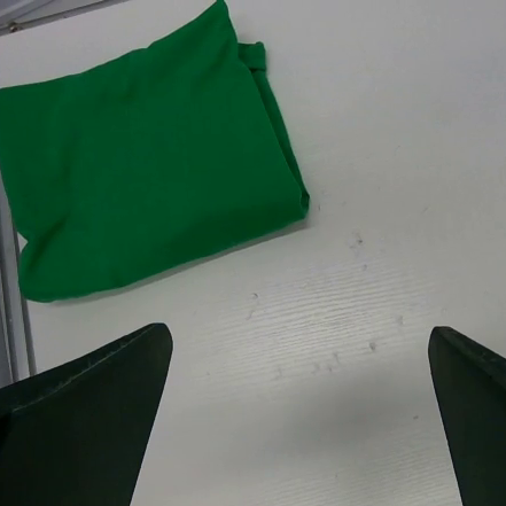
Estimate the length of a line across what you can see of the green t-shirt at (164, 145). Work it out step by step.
Real size ~ 23.3 cm
Endpoints: (8, 201), (278, 105)
Size in pixels = sqrt((278 - 8)**2 + (201 - 105)**2) = 287 px
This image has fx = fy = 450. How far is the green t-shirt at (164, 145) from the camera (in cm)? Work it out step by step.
Distance = focal length * real size / size in pixels = 450 * 23.3 / 287 = 36.5 cm
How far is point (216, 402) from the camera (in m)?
0.358
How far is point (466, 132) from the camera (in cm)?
37.4
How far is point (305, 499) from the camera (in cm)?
34.0
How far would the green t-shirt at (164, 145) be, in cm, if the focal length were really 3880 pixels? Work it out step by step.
Distance = focal length * real size / size in pixels = 3880 * 23.3 / 287 = 315.0 cm
